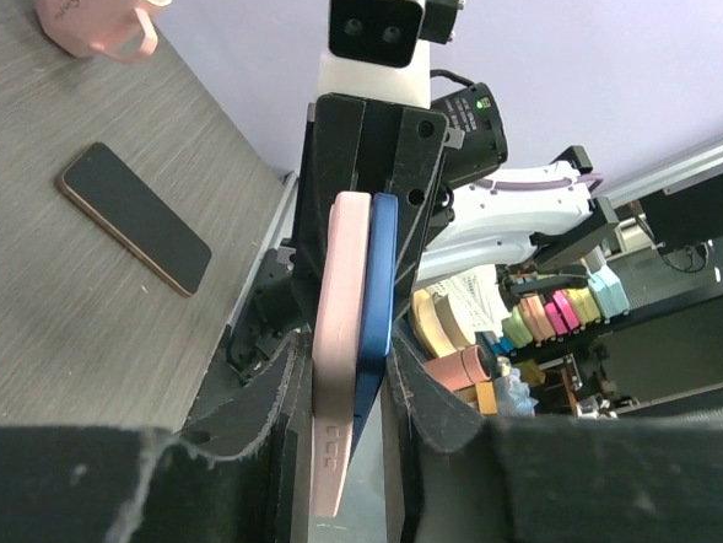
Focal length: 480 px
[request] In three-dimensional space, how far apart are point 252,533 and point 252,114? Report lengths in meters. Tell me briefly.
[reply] The distance of point 252,533 from point 252,114 is about 0.759 m.
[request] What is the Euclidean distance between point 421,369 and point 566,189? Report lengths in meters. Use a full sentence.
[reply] Point 566,189 lies at a distance from point 421,369 of about 0.417 m.
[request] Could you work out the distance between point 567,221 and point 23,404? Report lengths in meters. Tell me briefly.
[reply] Going straight from point 567,221 to point 23,404 covers 0.481 m.
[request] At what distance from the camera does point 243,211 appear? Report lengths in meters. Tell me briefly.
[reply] Along the camera's viewing axis, point 243,211 is 0.644 m out.
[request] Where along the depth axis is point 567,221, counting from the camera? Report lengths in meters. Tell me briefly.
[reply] The distance from the camera to point 567,221 is 0.477 m.
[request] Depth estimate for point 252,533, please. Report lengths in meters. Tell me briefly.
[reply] The photo places point 252,533 at a depth of 0.062 m.
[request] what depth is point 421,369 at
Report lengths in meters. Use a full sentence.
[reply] From the viewpoint of this photo, point 421,369 is 0.107 m away.
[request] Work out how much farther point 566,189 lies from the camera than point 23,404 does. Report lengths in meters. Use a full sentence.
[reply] Behind point 23,404, at a greater camera distance, sits point 566,189, by 0.149 m.
